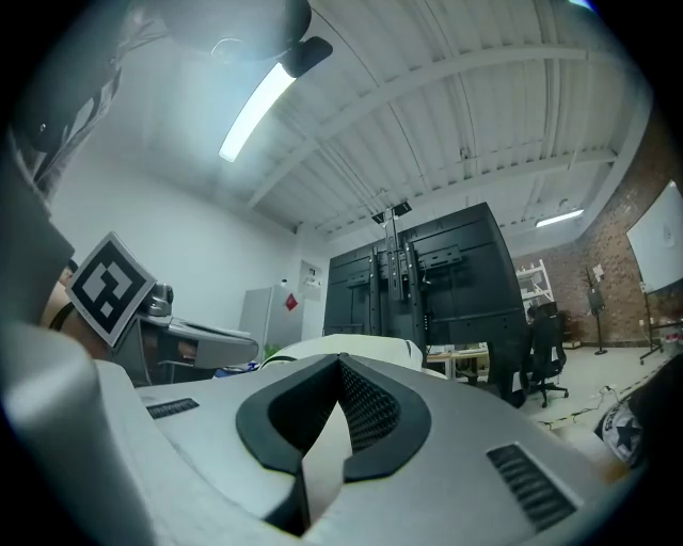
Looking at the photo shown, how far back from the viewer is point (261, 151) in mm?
1699

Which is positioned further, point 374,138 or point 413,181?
point 413,181

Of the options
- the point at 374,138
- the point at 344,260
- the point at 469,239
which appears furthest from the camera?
the point at 374,138

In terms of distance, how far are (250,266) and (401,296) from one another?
86.15 inches

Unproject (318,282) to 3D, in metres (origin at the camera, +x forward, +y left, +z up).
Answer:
(2.943, 0.409, -0.175)

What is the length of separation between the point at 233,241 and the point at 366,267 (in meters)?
2.08

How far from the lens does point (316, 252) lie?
309.2 centimetres

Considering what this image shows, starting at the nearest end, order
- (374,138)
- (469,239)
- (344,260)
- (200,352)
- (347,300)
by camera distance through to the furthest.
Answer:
(200,352), (469,239), (347,300), (344,260), (374,138)

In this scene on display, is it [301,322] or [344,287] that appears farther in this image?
[301,322]

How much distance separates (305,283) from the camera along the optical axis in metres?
2.74

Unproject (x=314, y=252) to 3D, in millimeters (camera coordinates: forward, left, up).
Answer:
(3043, 506, 390)

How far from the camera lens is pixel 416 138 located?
4.932 ft

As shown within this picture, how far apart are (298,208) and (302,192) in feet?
1.29

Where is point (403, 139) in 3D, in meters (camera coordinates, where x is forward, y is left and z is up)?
(1.541, -0.759, 1.606)

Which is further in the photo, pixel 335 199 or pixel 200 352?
pixel 335 199

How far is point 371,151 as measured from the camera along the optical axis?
1.75 meters

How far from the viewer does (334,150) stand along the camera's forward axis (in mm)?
1721

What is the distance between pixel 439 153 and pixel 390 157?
26.34 inches

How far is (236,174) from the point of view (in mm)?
1935

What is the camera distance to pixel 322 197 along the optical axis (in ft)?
8.28

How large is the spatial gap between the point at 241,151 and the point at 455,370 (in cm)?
447.9

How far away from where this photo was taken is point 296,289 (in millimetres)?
2555

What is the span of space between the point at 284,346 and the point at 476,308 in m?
1.75
